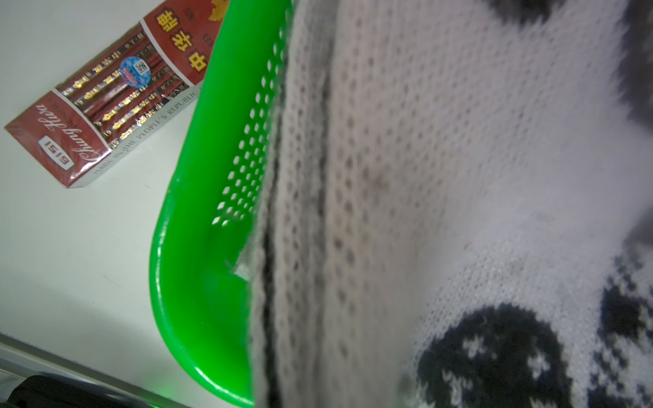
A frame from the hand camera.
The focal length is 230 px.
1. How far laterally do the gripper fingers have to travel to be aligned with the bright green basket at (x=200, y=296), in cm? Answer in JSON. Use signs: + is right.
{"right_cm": -5.9}
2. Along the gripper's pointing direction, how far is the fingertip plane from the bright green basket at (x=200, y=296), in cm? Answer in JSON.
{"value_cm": 1.6}
